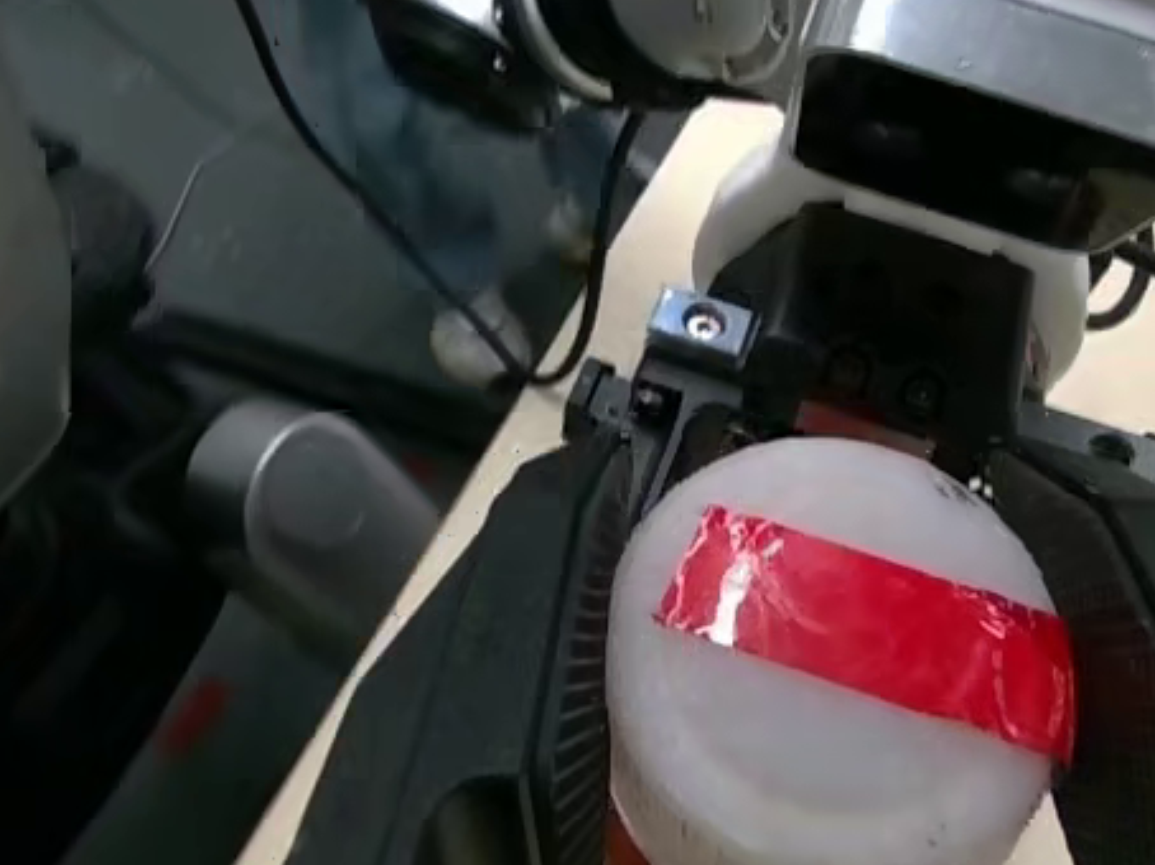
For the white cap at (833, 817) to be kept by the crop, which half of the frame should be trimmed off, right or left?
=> left
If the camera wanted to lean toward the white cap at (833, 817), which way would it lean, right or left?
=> right
